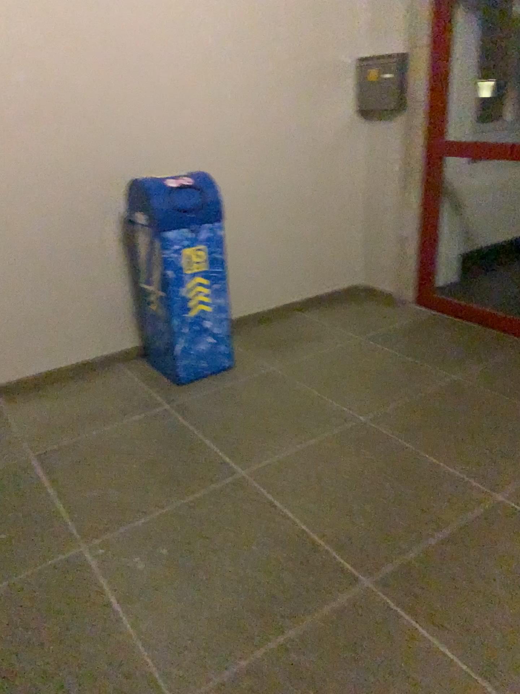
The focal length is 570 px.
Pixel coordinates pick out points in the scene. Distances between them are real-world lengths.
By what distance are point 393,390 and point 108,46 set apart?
90.3 inches

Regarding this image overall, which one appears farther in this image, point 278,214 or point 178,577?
point 278,214

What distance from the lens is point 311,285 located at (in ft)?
13.3

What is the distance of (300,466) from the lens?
2.39 metres

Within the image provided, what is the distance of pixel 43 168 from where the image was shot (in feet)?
9.66

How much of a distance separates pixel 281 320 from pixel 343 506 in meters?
1.94

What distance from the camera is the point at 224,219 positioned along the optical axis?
3.61 metres

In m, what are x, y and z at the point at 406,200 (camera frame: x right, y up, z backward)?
(1.02, 0.96, -3.98)

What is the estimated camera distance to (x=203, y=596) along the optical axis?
179 centimetres

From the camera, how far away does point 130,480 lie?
7.78ft

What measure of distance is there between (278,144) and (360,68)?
2.29ft

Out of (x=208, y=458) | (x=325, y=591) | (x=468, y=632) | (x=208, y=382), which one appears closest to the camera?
(x=468, y=632)

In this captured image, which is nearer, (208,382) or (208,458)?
(208,458)

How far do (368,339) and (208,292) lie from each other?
3.55 feet

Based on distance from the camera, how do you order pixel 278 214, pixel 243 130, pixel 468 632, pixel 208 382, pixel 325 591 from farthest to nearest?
pixel 278 214 > pixel 243 130 > pixel 208 382 > pixel 325 591 > pixel 468 632

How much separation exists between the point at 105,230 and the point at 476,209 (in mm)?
2581

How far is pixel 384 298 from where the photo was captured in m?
4.21

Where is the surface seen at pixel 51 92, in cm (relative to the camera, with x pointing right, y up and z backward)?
(-103, 123, -286)

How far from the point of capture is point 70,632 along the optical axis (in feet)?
5.59

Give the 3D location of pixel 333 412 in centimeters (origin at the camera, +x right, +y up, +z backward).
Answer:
(36, -35, -278)

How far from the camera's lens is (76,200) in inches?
121

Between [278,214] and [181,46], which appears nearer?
[181,46]

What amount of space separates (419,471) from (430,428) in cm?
34
